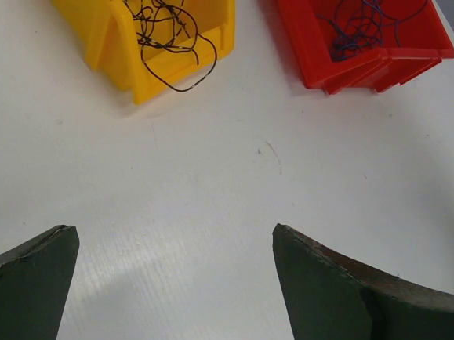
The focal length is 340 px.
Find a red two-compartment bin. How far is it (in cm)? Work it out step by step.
Position in the image: (413, 39)
Opposite edges: (292, 47), (452, 47)
Apparent span = 452 - 292 = 160 px
True span ≈ 17.9 cm
Distance = focal length * true span / apparent span = 340 * 17.9 / 160 = 38.0 cm
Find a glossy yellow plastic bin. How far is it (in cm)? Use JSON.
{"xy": [99, 19], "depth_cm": 23.1}
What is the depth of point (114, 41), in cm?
24.5
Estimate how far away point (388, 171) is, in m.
0.387
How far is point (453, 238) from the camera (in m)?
0.397
